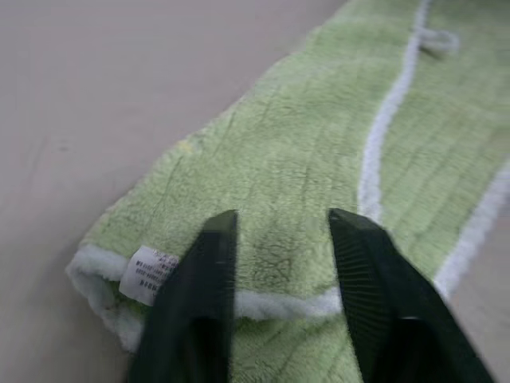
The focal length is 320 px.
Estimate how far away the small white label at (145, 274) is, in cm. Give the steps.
Real span: about 1.8 cm
Endpoints: (130, 298), (160, 251)
Span in the image = sqrt((160 - 130)^2 + (298 - 251)^2) = 56 px
Distance from the camera = focal length * real span / span in the image = 320 * 1.8 / 56 = 10.3 cm
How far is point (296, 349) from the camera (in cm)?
10.9
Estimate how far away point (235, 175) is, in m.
0.131
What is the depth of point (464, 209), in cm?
14.3
